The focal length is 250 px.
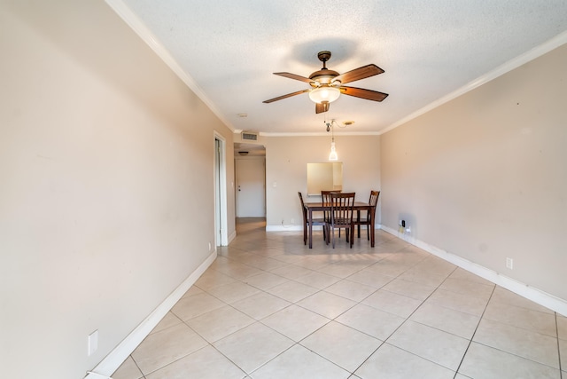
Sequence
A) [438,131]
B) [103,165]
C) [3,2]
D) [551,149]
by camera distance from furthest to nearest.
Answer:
[438,131] → [551,149] → [103,165] → [3,2]

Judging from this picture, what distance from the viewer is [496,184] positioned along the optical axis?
9.22ft

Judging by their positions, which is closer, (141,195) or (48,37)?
(48,37)

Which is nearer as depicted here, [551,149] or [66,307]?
[66,307]

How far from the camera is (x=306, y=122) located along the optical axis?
16.2 feet

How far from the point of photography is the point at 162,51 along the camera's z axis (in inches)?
86.0

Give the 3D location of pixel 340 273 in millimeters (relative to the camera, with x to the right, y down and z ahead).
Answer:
(730, 1075, 3240)

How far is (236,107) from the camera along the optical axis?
3951 mm

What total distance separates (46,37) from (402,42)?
238cm

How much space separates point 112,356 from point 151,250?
729mm

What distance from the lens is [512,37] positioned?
212 cm

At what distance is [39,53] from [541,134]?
3659mm

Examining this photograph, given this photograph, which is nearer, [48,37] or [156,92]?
[48,37]

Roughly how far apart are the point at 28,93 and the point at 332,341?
2235mm

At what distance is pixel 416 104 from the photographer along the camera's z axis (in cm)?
389

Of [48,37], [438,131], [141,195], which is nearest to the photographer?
[48,37]

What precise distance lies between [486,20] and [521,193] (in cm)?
169

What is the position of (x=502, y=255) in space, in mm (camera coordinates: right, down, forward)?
(2384, 713, 2760)

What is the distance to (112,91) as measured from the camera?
1.57 meters

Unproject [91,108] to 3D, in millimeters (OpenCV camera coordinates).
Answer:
(-1062, -446, 1405)

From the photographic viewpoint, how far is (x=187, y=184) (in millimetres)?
2863

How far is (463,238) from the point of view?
3311 millimetres

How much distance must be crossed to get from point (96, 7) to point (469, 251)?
4.27 meters
